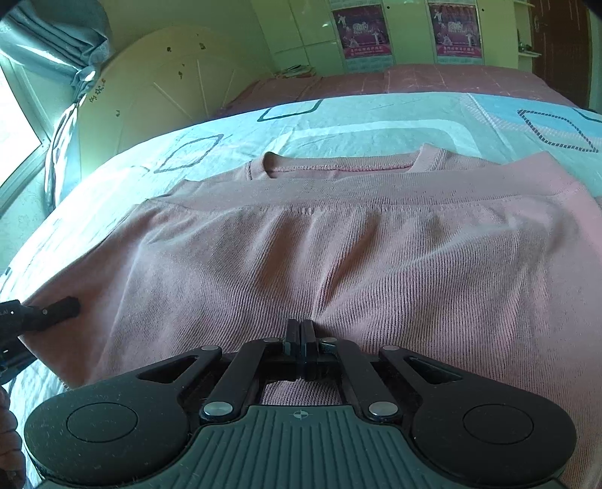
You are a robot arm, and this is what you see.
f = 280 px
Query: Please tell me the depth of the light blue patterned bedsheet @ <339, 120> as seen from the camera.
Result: About 13.7 inches from the camera.
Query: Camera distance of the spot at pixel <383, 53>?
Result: About 66.7 inches.
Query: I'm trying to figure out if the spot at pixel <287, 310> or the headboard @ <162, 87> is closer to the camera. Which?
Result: The spot at pixel <287, 310>, it seems.
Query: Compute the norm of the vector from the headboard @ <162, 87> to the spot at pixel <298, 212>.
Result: It's about 50.6 inches.
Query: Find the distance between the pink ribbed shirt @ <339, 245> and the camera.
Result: Close to 7.2 inches.
